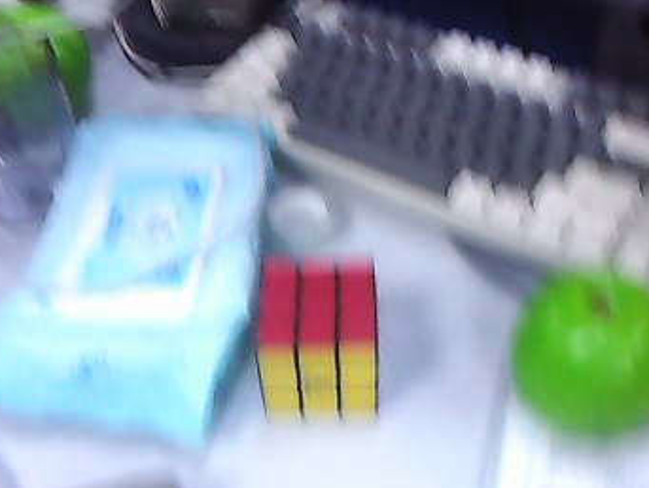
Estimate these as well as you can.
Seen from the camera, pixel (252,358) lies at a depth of 46.3cm.
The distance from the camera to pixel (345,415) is 43.2cm.
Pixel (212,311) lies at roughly 44.2cm from the camera.
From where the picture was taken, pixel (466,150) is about 51.2cm away.
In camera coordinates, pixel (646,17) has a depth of 49.2cm.
